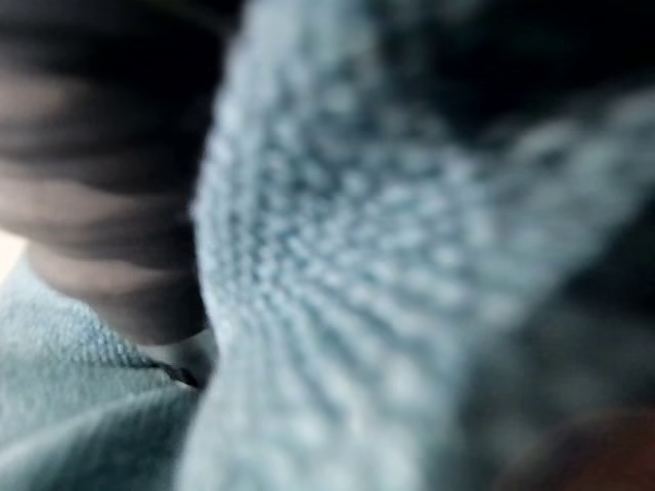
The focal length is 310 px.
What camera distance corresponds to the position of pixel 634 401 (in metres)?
0.027

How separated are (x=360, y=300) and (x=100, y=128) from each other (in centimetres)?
5.5

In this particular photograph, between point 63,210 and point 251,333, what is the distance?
54 mm

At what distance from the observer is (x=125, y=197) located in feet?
0.209

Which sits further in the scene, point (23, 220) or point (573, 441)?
point (23, 220)

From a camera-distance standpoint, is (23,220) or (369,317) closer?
(369,317)

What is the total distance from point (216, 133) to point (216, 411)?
5.0 cm

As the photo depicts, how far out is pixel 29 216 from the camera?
0.073 metres

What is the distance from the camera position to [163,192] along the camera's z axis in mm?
60

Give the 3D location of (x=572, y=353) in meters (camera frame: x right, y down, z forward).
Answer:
(0.022, 0.009, 0.028)

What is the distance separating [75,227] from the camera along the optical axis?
6.8 cm

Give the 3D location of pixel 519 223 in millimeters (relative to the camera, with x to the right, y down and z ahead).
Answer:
(20, -3, 31)

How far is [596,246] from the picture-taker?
28 millimetres

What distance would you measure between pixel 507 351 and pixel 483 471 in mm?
11

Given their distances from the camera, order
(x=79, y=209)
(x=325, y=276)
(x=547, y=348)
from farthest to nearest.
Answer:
(x=79, y=209) > (x=325, y=276) > (x=547, y=348)

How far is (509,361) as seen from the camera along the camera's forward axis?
2.8cm

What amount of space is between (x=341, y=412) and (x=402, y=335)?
0.011m

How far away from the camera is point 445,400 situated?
2.9 cm

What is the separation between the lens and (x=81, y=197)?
6.9 cm

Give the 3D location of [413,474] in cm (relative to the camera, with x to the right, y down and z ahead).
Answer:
(0.9, 2.0, 2.9)

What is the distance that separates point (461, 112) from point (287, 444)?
0.044 m

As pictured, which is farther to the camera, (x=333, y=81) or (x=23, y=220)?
(x=23, y=220)

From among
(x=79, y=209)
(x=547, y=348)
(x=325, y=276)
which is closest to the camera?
(x=547, y=348)
